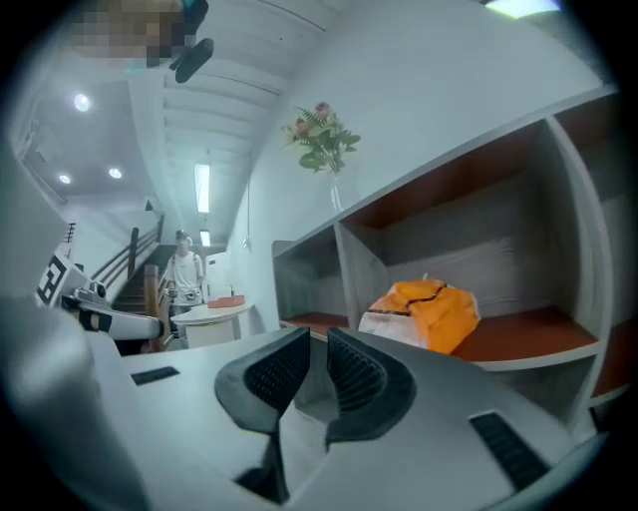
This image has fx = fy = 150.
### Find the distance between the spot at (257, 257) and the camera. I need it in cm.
Its depth is about 121.0 centimeters.

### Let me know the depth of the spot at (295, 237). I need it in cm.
Looks like 67.0 centimeters.

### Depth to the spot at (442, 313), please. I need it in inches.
I'd estimate 5.4 inches.

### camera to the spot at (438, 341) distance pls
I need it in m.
About 0.125 meters.

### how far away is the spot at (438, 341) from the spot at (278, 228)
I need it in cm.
Roughly 83.8 centimeters in a straight line.

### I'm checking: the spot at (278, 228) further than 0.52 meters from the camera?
Yep.

